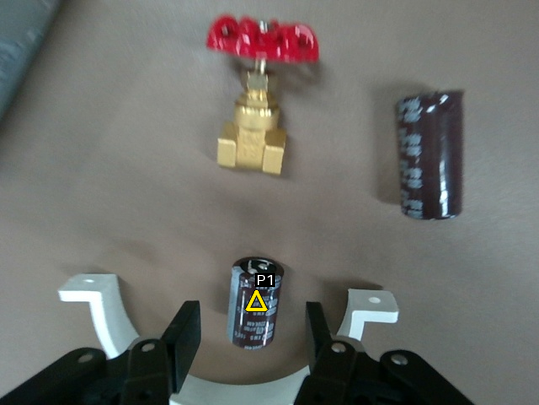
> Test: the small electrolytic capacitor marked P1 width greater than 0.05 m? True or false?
False
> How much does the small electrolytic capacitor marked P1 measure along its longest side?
At full length, the small electrolytic capacitor marked P1 measures close to 0.053 m.
